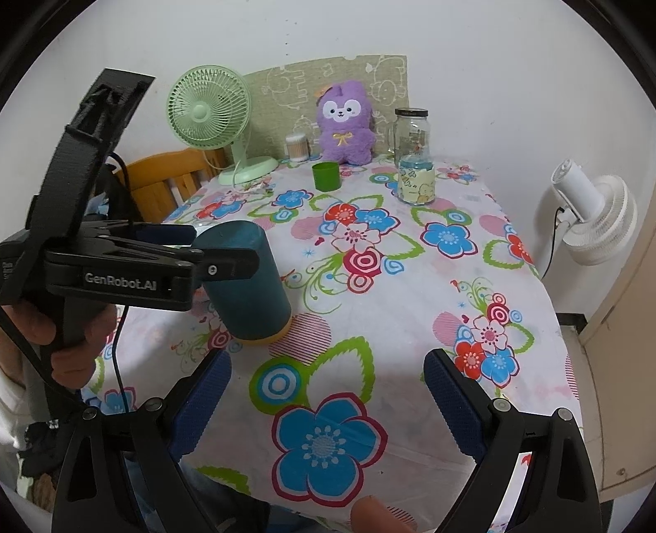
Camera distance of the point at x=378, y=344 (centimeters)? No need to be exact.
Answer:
21 cm
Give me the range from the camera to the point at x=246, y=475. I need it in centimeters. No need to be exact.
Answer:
13 cm
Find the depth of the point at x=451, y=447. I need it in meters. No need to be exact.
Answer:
0.13 m
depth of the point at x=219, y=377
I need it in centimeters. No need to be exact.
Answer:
10 cm
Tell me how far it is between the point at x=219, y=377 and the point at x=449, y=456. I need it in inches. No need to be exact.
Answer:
6 in
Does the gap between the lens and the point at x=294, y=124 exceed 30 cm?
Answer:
yes
